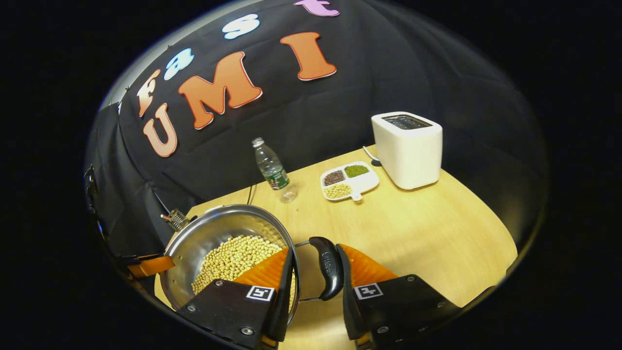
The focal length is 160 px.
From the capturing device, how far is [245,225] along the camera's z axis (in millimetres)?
231

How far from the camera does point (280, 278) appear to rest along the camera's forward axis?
0.084m

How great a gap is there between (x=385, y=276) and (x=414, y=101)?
31.37 inches

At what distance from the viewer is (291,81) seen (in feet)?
1.622

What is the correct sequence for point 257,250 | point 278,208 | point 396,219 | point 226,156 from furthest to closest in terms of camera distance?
1. point 226,156
2. point 278,208
3. point 396,219
4. point 257,250

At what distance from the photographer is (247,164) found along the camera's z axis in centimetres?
67.6

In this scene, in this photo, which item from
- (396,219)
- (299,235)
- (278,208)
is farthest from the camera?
(278,208)

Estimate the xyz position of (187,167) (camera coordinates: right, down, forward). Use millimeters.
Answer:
(-672, -66, 641)

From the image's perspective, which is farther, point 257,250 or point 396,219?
point 396,219

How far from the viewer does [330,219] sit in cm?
35.0

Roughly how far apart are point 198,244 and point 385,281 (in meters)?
0.308

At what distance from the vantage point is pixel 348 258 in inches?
4.23

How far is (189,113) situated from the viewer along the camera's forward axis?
492 millimetres

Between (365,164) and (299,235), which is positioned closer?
(299,235)

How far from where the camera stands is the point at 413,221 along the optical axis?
253 mm

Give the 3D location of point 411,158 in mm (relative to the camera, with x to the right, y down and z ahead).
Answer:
(195, -44, 259)

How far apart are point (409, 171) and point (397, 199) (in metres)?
0.081

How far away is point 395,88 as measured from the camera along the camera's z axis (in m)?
0.507

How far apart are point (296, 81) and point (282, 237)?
603mm

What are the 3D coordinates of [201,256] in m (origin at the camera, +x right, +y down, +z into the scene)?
(-0.207, 0.167, 0.201)

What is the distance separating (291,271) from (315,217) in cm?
28.0

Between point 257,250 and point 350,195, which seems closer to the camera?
point 257,250

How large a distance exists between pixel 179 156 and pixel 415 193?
1012 mm
